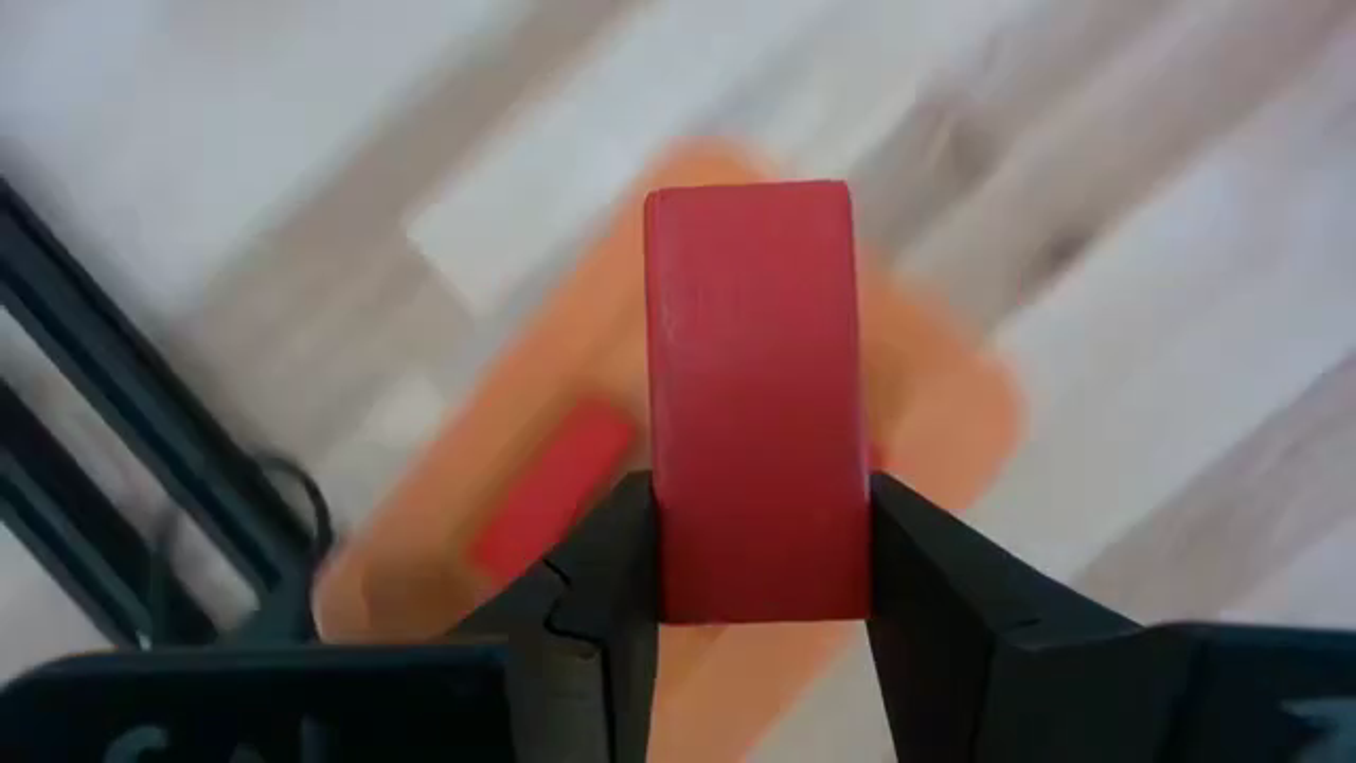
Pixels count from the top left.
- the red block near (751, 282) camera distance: 9.6 cm
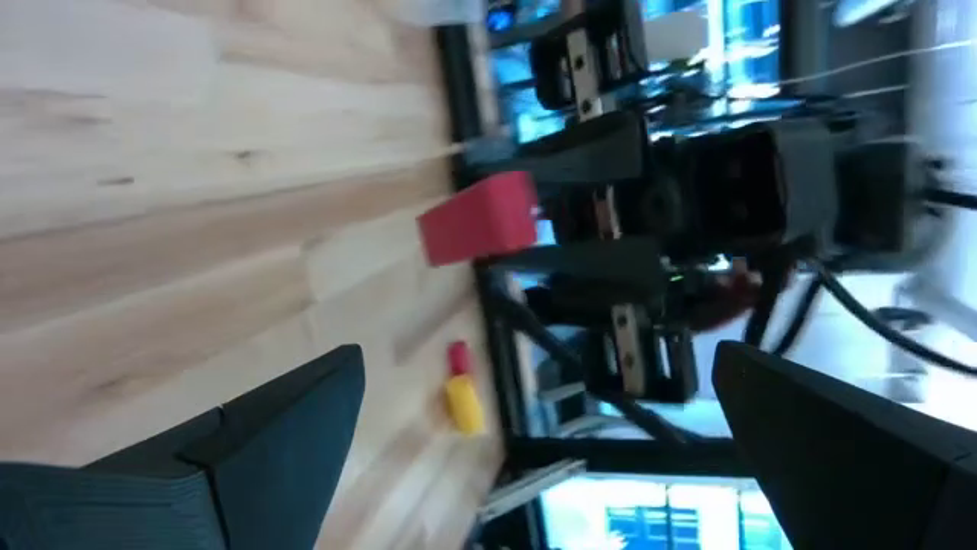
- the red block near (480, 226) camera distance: 16.7 cm
